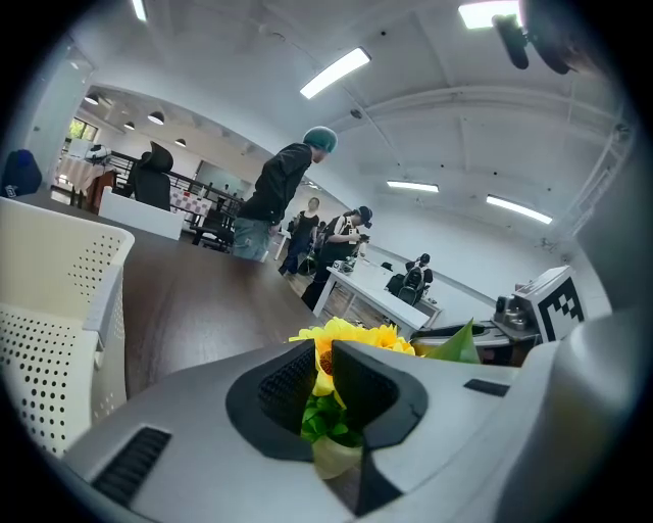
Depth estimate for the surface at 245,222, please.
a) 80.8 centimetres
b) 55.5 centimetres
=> a
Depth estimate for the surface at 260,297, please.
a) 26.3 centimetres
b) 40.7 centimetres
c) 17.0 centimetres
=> b
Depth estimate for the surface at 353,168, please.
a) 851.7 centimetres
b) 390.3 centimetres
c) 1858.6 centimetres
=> b
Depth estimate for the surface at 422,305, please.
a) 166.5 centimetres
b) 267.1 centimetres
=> b
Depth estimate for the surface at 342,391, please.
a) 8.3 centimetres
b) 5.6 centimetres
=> a
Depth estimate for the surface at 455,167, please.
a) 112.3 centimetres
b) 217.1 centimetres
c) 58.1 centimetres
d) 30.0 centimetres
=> b
